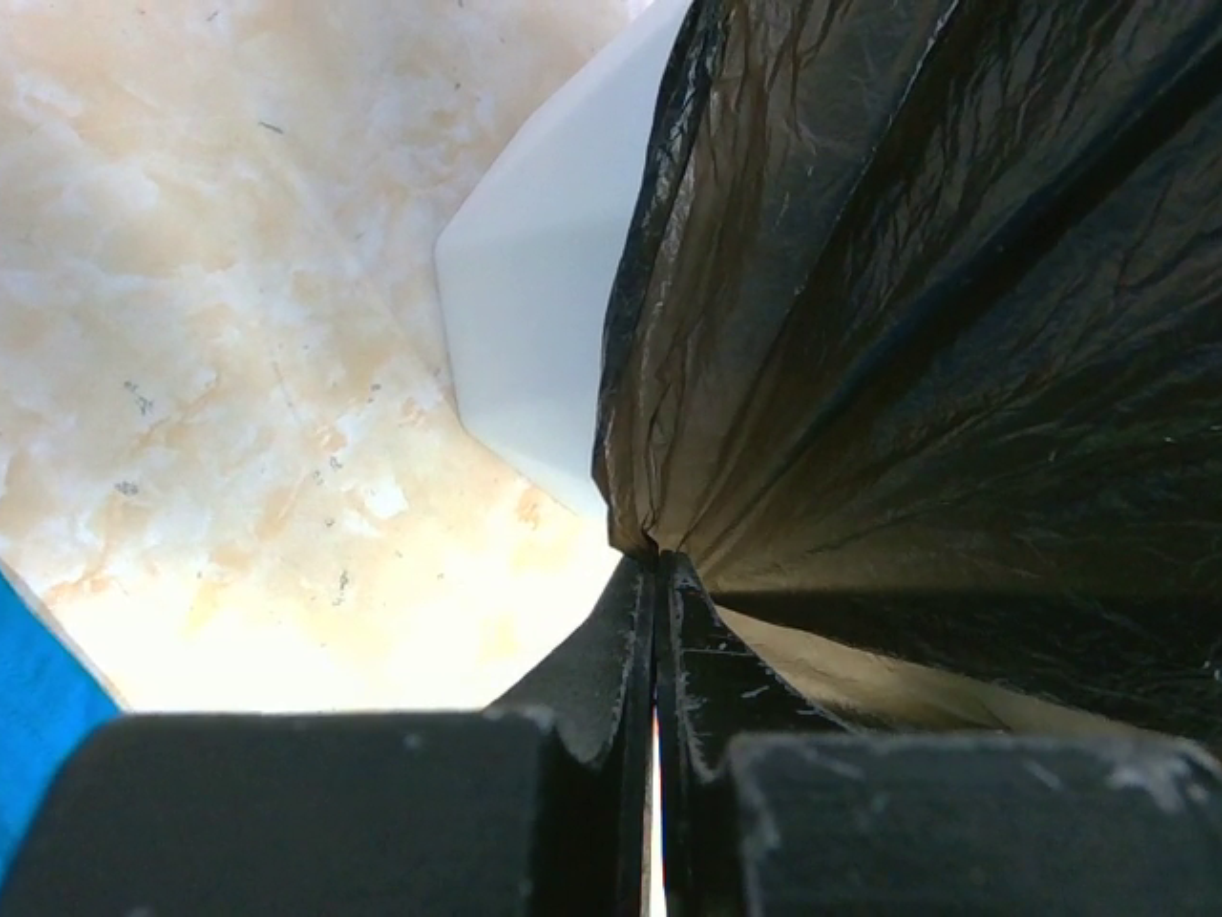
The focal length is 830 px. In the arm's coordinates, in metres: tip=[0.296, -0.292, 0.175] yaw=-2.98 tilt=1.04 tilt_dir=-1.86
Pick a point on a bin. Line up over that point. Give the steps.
Bin: at (537, 316)
Going straight down, the gripper lands at: (657, 565)
Offset right in the picture ≈ 0.024 m (as if seen from straight overhead; perspective puts the point's pixel left of the landing spot)
Offset up in the picture ≈ 0.062 m
Picture right, in the arm's axes = (cos(yaw), sin(yaw)) = (cos(-2.98), sin(-2.98)) = (-0.987, -0.161)
Picture up, in the arm's axes = (-sin(yaw), cos(yaw)) = (0.161, -0.987)
Move = offset right · picture right + offset up · picture up = 0.024 · (-0.987, -0.161) + 0.062 · (0.161, -0.987) = (-0.014, -0.065) m
New position = tip + move = (0.296, -0.292) + (-0.014, -0.065) = (0.282, -0.357) m
Distance to move = √((-0.014)² + (-0.065)²) = 0.066 m
Lined up already (within 0.02 m)? 0.066 ≥ 0.02, so no
